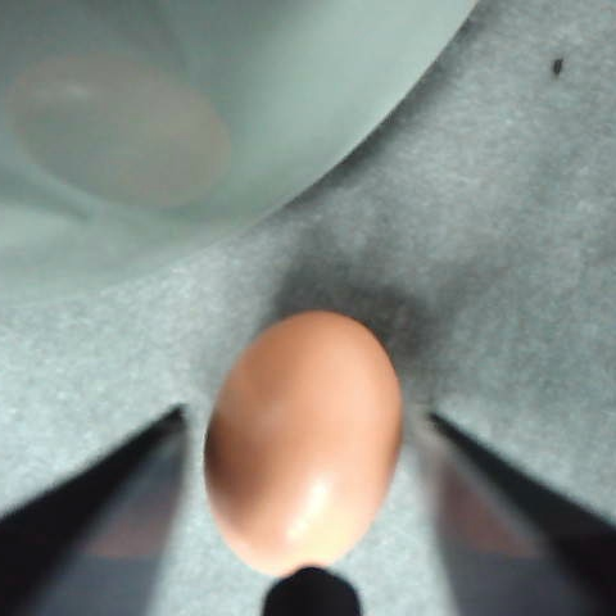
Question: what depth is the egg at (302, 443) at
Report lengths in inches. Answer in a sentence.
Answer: The camera sees the egg at (302, 443) at a depth of 4.4 in.

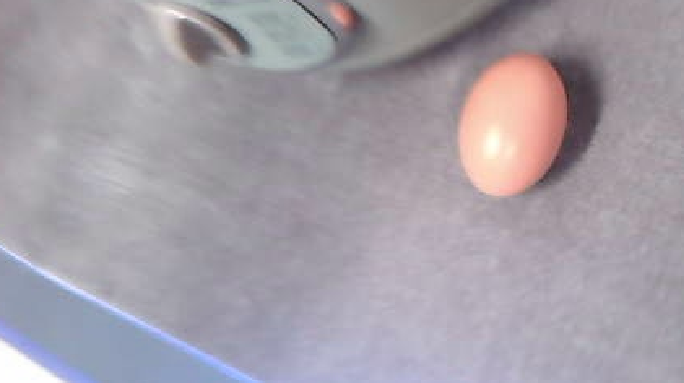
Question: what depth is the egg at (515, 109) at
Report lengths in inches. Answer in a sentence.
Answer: The camera sees the egg at (515, 109) at a depth of 11.3 in.

